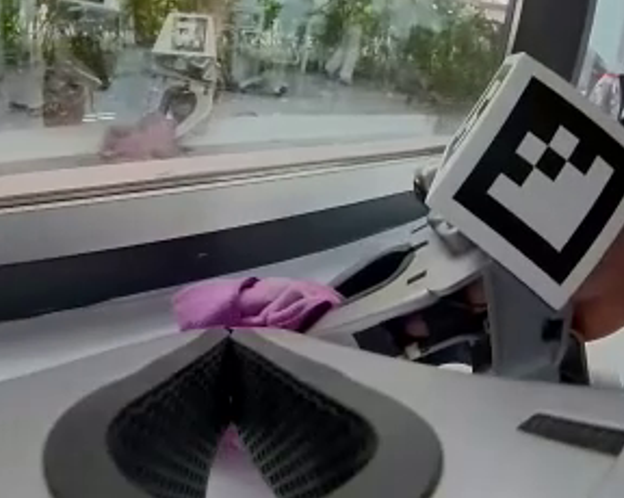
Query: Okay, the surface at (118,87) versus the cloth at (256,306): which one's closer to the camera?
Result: the cloth at (256,306)
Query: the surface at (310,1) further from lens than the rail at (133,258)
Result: yep
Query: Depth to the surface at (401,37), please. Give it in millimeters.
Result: around 366 mm
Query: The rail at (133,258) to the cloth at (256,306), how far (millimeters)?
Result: around 96 mm
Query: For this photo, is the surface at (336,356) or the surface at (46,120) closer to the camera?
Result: the surface at (336,356)
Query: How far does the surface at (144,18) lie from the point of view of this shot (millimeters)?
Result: around 194 mm
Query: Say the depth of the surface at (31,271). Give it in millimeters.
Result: around 164 mm
